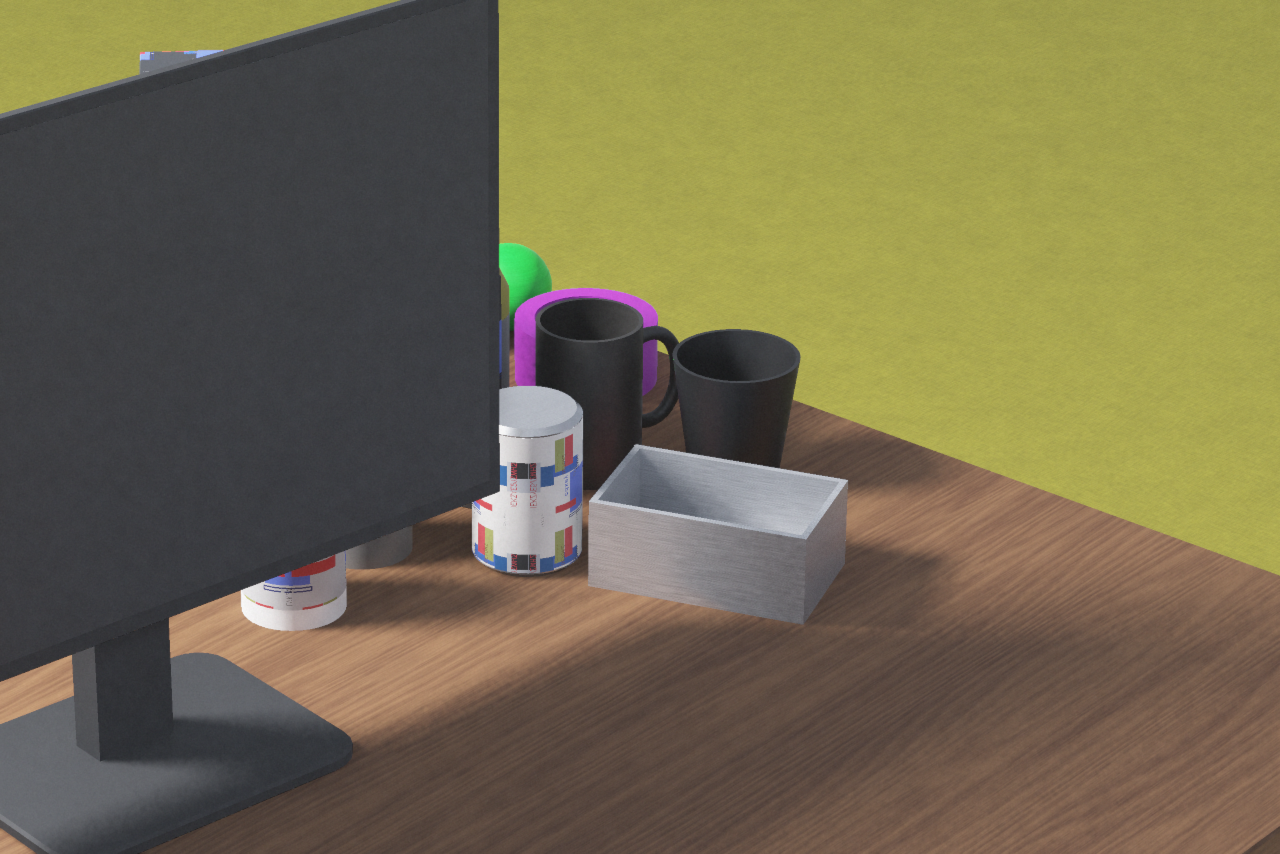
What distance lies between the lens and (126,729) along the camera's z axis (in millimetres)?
2572

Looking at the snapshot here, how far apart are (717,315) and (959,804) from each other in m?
2.916

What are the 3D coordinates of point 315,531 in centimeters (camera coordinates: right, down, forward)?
(-20.1, 6.5, 260.9)

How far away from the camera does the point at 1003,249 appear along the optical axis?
5648 mm

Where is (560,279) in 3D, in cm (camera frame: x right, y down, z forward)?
(-10.5, -19.4, 554.0)

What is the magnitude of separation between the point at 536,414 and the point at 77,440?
0.418 m

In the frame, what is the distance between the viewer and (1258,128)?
6052 millimetres

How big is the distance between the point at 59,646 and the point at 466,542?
424 millimetres

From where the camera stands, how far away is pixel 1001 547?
285.7cm

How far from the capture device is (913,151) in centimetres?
595.7

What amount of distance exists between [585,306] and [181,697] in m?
0.469

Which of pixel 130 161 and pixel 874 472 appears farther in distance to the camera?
pixel 874 472

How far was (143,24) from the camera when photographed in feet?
20.922

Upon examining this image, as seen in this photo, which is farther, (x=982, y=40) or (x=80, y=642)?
(x=982, y=40)

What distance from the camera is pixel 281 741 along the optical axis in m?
2.591

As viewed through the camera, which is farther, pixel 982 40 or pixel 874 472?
pixel 982 40

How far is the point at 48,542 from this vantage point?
2.466 meters
